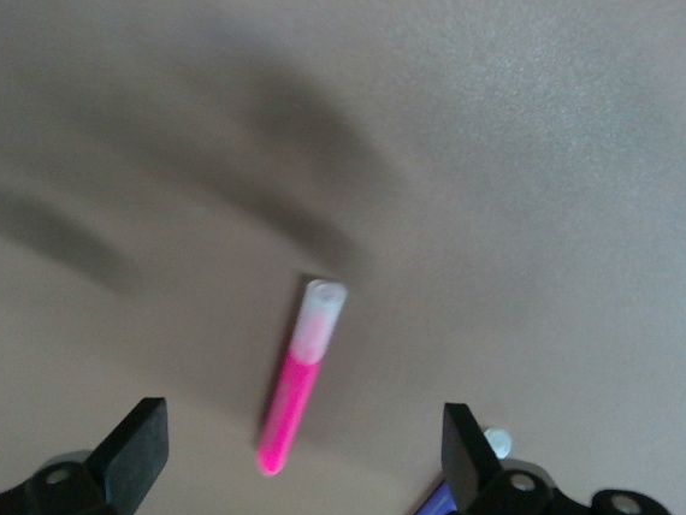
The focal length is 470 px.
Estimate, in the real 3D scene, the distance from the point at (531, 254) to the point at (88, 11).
Estimated: 16.7 cm.

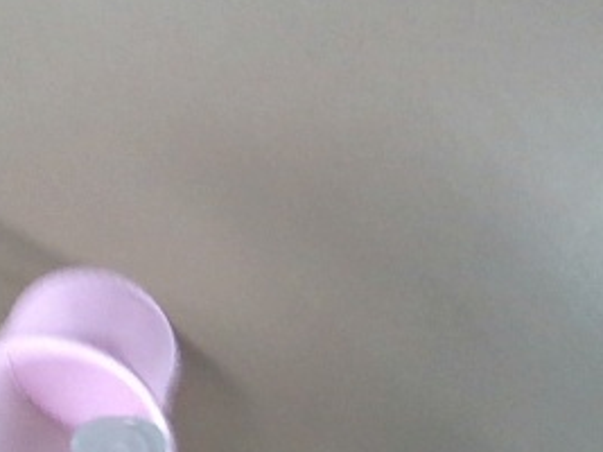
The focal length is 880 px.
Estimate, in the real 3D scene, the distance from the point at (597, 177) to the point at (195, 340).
Estimated: 19.3 cm.

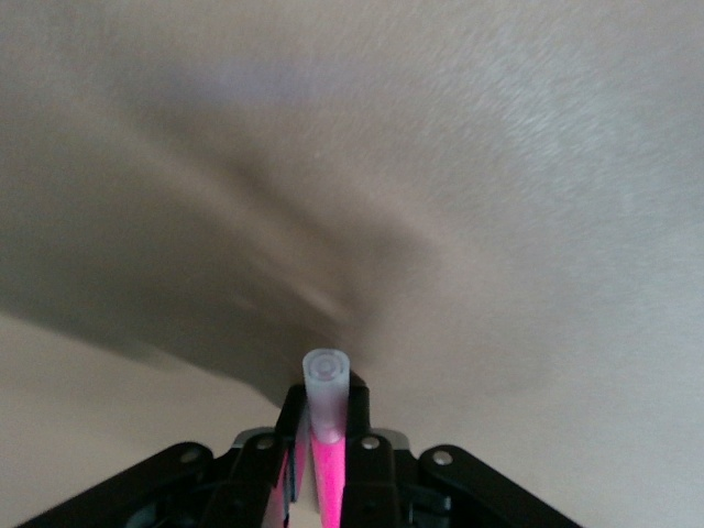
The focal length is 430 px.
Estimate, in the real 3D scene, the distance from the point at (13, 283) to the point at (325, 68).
Estimated: 10.9 cm.

